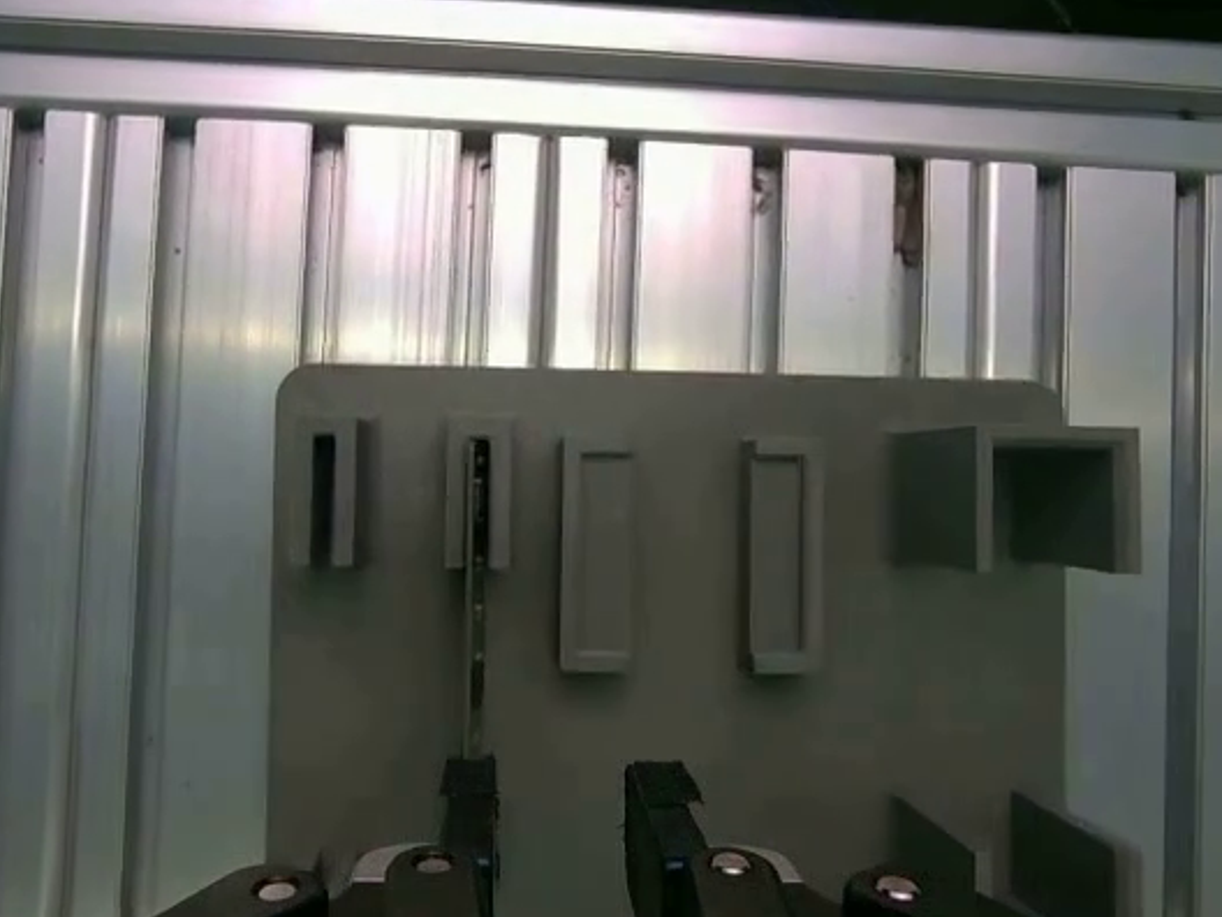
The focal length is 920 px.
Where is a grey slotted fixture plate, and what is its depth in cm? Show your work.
Pixel: (924, 693)
Opposite edges: (274, 668), (1063, 684)
Size in pixels = sqrt((1063 - 274)^2 + (684 - 668)^2) = 789 px
Real size: about 20.6 cm
Distance from the camera = focal length * real size / size in pixels = 920 * 20.6 / 789 = 24.0 cm
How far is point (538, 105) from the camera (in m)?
0.248
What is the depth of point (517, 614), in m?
0.233
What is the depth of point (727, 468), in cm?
23.6
